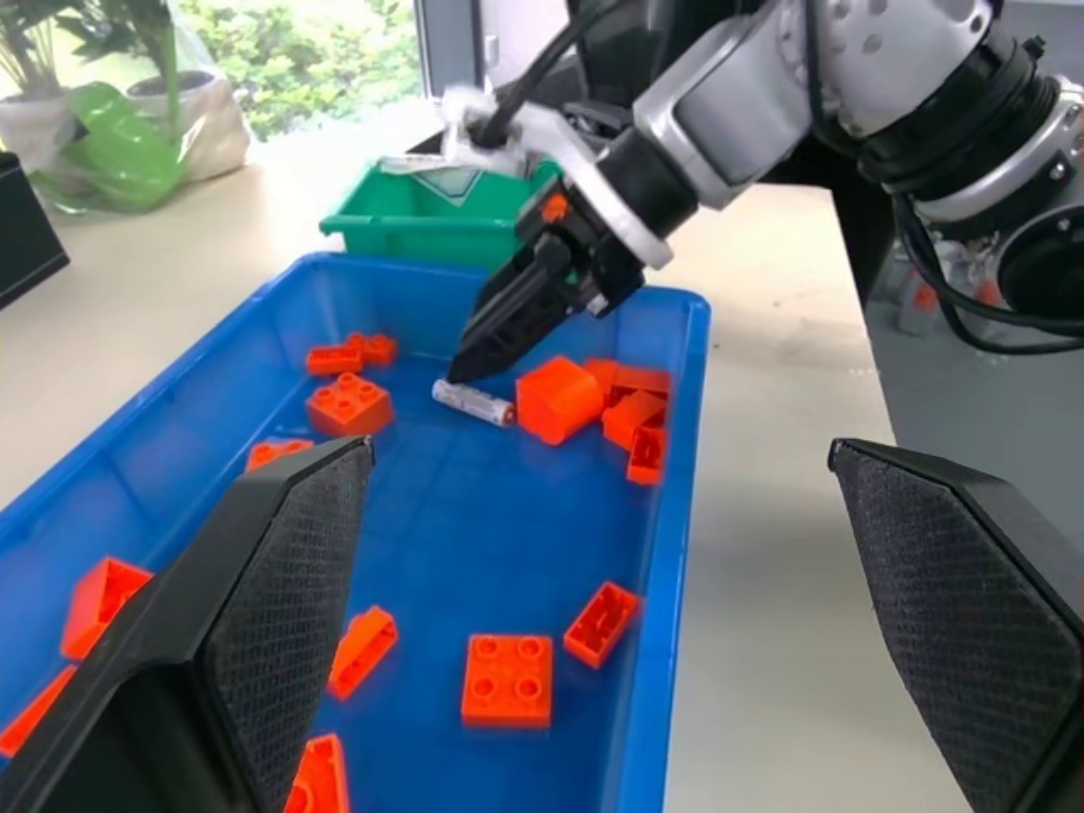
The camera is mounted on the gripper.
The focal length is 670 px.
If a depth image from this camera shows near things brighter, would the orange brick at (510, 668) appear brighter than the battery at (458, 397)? yes
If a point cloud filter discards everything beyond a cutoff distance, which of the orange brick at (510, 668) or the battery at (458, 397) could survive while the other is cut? the orange brick
